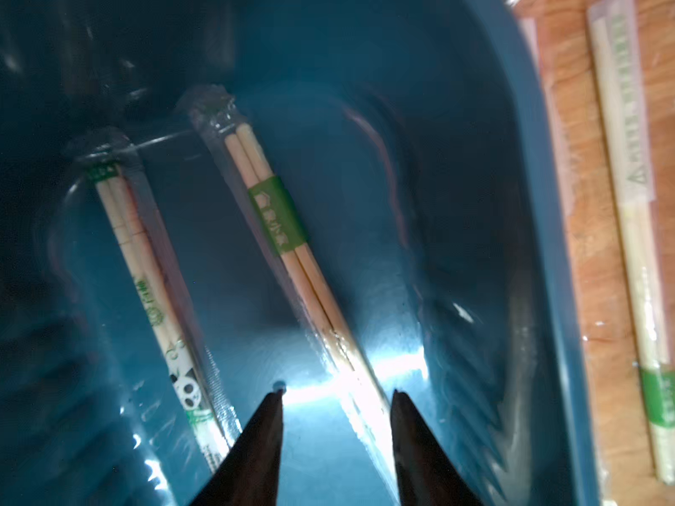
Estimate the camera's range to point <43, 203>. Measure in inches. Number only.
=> 4.0
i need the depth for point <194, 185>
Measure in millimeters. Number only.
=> 107
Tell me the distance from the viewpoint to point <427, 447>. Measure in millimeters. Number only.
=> 64
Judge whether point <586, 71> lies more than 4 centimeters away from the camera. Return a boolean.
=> true
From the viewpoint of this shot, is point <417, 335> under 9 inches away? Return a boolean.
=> true
